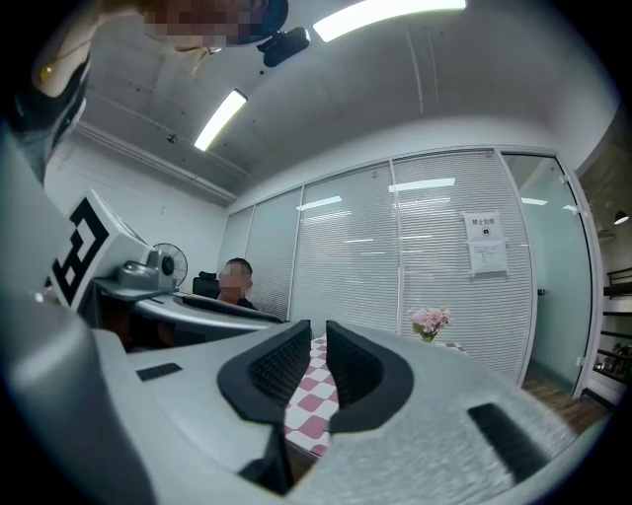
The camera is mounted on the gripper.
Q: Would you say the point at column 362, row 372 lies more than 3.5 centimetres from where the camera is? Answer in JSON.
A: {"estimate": true}
